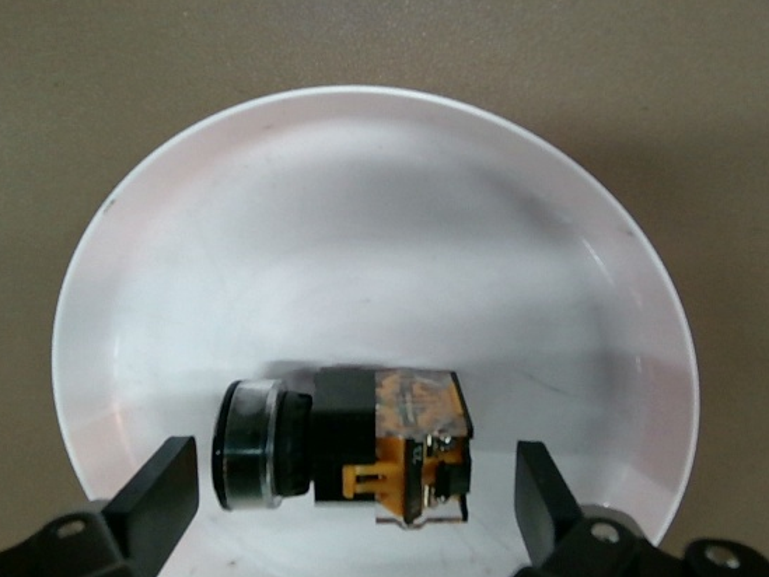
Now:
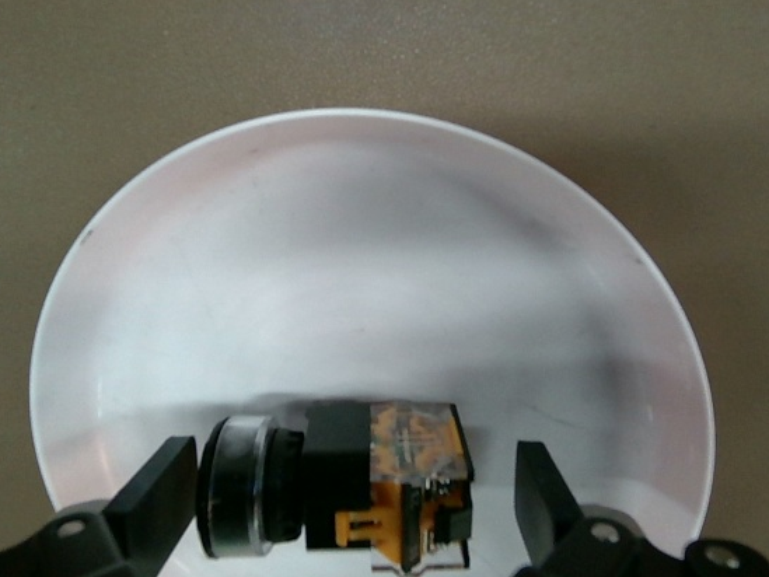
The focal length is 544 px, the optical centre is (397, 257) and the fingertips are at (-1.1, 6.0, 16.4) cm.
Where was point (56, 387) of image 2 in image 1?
[77, 353]
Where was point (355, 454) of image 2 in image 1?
[361, 413]
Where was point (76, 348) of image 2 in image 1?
[95, 315]
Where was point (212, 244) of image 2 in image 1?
[226, 217]
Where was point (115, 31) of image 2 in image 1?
[137, 12]
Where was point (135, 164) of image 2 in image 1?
[153, 139]
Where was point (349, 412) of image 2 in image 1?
[355, 377]
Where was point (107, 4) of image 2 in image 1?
out of view
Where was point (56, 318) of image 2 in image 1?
[78, 287]
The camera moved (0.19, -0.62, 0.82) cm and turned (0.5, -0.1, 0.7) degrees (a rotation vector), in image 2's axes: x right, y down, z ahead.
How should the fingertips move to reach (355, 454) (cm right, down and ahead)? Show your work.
Same point in image 1: (361, 413)
Lens distortion: small
Without the rotation = (361, 413) rotated by (-0.5, 0.1, -0.7) degrees = (364, 419)
Disparity in y = 419 − 454 = -35 px
Pixels from centre = 419 − 257 = 162 px
Depth = (focal length × move down − pixels from centre × move ahead) / disparity = (544 × (-0.62) − 162 × 0.82) / (-35) = (-337.28 − 132.84) / (-35) = -470.12 / (-35) = 13.4 cm
Right of the camera = (x − centre x) × depth / focal length = (355 − 397) × 13.4 / 544 = -1.0 cm
Down from the camera = (y − centre y) × depth / focal length = (454 − 257) × 13.4 / 544 = 4.9 cm
Offset = (right, down, depth) − fingertips = (-1.0, 4.9, 13.4) − (-1.1, 6.0, 16.4) = (0.1, -1.1, -3.0) cm
Between the fingers? maybe
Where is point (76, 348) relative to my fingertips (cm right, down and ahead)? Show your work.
Same point in image 1: (95, 315)
Lens distortion: small
Without the rotation = (95, 315) rotated by (-0.5, 0.1, -0.7) degrees = (97, 323)
Disparity in y = 323 − 348 = -25 px
Pixels from centre = 323 − 257 = 66 px
Depth = (focal length × move down − pixels from centre × move ahead) / disparity = (544 × (-0.62) − 66 × 0.82) / (-25) = (-337.28 − 54.12) / (-25) = -391.4 / (-25) = 15.7 cm
Right of the camera = (x − centre x) × depth / focal length = (76 − 397) × 15.7 / 544 = -9.3 cm
Down from the camera = (y − centre y) × depth / focal length = (348 − 257) × 15.7 / 544 = 2.6 cm
Offset = (right, down, depth) − fingertips = (-9.3, 2.6, 15.7) − (-1.1, 6.0, 16.4) = (-8.2, -3.4, -0.7) cm
Between the fingers? no
